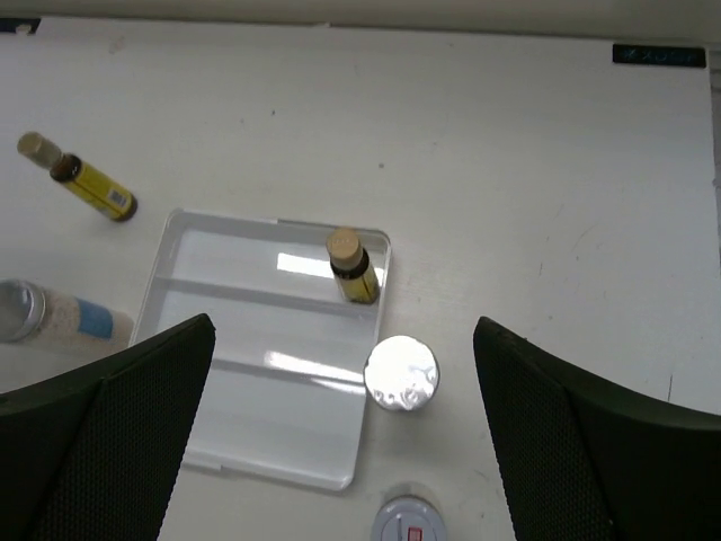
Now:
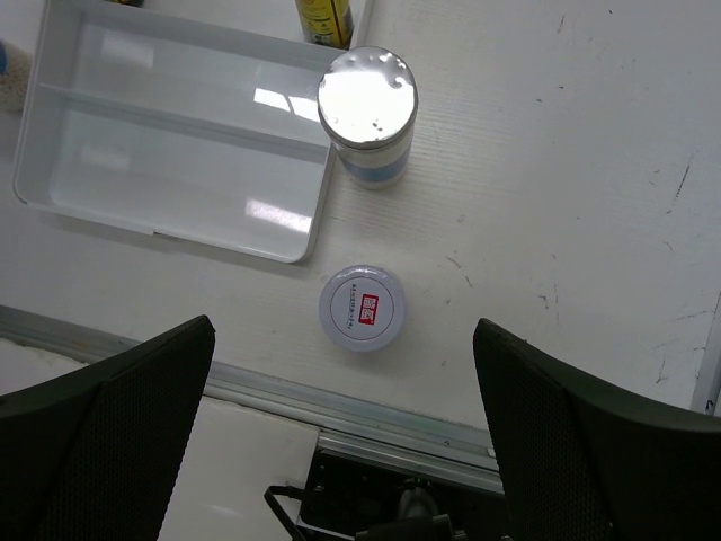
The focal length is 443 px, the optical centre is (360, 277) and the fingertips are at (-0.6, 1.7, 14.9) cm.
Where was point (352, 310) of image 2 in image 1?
out of view
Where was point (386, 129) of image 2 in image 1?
[418, 397]
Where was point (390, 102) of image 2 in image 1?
[419, 378]
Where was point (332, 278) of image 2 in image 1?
[381, 511]
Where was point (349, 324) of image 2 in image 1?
out of view
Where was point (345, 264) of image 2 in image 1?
[386, 482]
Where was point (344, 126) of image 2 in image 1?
[384, 397]
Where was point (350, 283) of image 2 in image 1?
[397, 517]
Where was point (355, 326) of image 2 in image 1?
out of view
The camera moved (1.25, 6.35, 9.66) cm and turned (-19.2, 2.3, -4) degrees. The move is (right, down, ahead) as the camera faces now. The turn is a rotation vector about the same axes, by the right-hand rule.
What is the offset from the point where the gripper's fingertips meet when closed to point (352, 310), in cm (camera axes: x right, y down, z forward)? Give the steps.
In image 1: out of view, so can't triangulate
Depth by eye: about 31.0 cm
Right of the camera = (x - centre x) * depth / focal length = (352 - 360) * 31.0 / 443 = -0.6 cm
Down from the camera = (y - centre y) * depth / focal length = (310 - 277) * 31.0 / 443 = 2.3 cm
From the fingertips = (right, down, depth) - fingertips = (-0.6, 2.3, 31.0) - (-0.6, 1.7, 14.9) = (0.0, 0.6, 16.1) cm
Is that point where the fingertips would close? no
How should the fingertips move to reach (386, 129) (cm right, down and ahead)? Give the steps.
In image 1: (418, 397)
Lens distortion: small
Without the rotation = (418, 397) rotated by (19.2, -2.3, 4) degrees = (395, 249)
Shift in y = 249 - 129 = 120 px
Pixels from centre = 249 - 277 = -28 px
Depth = (focal length * move down - pixels from centre * move ahead) / shift = (443 * 6.35 - (-28) * 9.66) / 120 = (2813.05 - (-270.48)) / 120 = 3083.53 / 120 = 25.7 cm
Right of the camera = (x - centre x) * depth / focal length = (386 - 360) * 25.7 / 443 = 1.5 cm
Down from the camera = (y - centre y) * depth / focal length = (129 - 277) * 25.7 / 443 = -8.6 cm
From the fingertips = (right, down, depth) - fingertips = (1.5, -8.6, 25.7) - (-0.6, 1.7, 14.9) = (2.1, -10.3, 10.8) cm
Is that point where the fingertips would close? no
